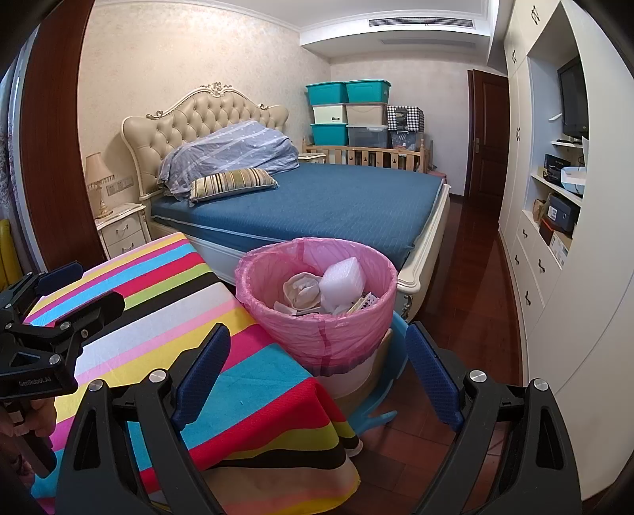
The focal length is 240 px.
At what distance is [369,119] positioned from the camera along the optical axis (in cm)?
280.8

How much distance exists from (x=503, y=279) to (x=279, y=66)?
3.62 metres

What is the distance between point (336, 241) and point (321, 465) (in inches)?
14.97

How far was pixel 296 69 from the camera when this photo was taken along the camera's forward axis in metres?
2.82

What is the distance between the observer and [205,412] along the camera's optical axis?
19.3 cm

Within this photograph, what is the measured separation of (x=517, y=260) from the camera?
133.7cm

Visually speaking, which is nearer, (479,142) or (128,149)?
(128,149)

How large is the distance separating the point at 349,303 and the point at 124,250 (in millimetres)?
1761

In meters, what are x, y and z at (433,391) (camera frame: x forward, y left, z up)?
(0.077, -0.044, -0.050)

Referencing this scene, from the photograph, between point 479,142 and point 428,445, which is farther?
point 479,142

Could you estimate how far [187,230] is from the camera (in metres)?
1.41

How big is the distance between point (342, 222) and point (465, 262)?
1424mm

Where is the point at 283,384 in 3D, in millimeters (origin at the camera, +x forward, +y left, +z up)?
(232, 38, -127)

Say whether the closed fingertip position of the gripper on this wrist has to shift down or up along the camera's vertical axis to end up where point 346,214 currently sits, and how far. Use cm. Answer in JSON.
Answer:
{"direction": "up", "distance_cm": 23.8}

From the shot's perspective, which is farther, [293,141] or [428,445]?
[293,141]

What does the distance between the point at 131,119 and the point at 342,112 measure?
265.7 cm

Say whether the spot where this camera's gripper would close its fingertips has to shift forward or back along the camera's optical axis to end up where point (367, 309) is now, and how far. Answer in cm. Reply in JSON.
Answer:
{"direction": "forward", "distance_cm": 15.4}

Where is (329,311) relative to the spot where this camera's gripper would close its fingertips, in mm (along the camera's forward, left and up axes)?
(310, -17, -52)

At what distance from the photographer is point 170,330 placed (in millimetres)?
289

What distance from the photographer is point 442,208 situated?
4.714 ft

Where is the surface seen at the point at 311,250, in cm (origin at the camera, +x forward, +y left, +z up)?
(47.1, 1.5, 2.4)

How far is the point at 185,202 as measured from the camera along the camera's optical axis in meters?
1.44

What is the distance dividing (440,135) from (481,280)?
2.71 meters

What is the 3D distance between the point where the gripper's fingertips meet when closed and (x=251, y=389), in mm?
153

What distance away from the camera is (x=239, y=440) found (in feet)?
0.58

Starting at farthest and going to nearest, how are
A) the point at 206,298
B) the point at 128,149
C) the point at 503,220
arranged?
1. the point at 503,220
2. the point at 128,149
3. the point at 206,298

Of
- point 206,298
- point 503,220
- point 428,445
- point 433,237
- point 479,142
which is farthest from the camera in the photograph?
point 479,142
